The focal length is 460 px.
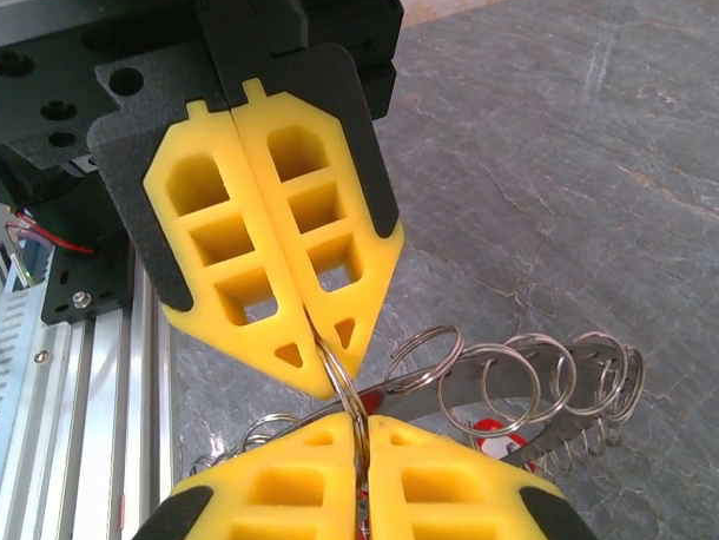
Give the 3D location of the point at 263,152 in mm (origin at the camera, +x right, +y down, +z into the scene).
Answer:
(-19, -23, 90)

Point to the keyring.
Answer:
(520, 394)

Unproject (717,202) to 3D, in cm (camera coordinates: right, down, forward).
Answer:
(27.5, -5.2, 34.7)

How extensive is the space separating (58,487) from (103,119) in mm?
291

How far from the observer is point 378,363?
0.305 metres

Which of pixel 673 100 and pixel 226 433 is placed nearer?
pixel 226 433

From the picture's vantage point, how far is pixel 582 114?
437 millimetres

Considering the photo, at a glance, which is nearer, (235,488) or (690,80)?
(235,488)

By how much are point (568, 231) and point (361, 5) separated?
28.5cm

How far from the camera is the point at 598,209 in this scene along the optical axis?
36.0cm

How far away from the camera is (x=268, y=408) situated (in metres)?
0.296

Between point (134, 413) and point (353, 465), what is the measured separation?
11.37 inches

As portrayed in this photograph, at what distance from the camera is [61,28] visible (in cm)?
8.1

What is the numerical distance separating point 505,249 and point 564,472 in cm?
16.1

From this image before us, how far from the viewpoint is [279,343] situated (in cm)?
9.4

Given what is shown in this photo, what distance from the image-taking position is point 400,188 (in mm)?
410

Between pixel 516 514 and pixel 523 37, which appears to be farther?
pixel 523 37

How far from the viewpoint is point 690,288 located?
0.997ft

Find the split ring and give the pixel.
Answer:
[342,387]
